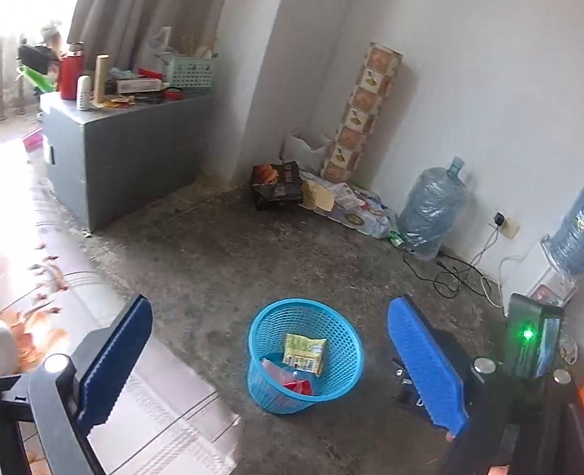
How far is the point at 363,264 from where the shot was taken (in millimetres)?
1265

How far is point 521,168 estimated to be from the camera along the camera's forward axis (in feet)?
4.029

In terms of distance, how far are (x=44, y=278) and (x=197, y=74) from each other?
1.008 meters

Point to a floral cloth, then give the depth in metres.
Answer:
(144, 403), 0.212 metres

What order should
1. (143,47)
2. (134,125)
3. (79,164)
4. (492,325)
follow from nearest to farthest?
(79,164) → (134,125) → (143,47) → (492,325)

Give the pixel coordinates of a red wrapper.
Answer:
[299,385]

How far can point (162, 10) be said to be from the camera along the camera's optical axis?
35.21 inches

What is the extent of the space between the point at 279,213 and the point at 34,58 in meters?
1.397

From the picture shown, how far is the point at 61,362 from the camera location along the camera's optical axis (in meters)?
0.062

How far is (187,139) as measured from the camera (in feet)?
3.636

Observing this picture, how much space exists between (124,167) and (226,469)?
945 millimetres

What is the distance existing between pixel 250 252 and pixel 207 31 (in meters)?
0.928

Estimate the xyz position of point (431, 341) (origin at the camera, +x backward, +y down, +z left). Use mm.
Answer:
(-84, 31, -42)

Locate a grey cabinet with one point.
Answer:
[123,147]

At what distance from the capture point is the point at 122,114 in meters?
0.763

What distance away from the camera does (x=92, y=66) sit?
2.551 feet

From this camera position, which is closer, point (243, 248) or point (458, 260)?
point (243, 248)

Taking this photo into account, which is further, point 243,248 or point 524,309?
point 243,248

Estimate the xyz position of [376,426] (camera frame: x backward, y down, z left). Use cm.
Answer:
(-73.4, 52.3, -24.2)

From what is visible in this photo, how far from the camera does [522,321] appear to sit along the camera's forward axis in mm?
163

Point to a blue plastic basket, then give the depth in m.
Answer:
[343,332], 0.713 m

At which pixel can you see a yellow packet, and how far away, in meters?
[304,352], 0.750 meters
